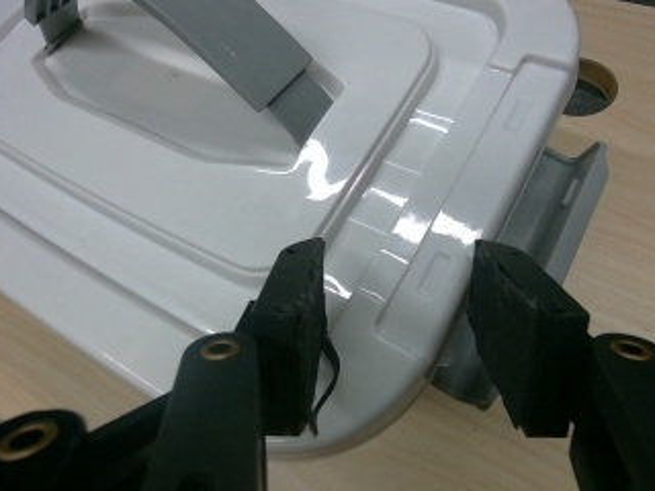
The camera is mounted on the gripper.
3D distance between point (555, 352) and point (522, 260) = 24 millimeters.
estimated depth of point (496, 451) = 201 millimeters.
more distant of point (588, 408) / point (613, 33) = Point (613, 33).
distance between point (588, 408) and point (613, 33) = 315 millimeters.
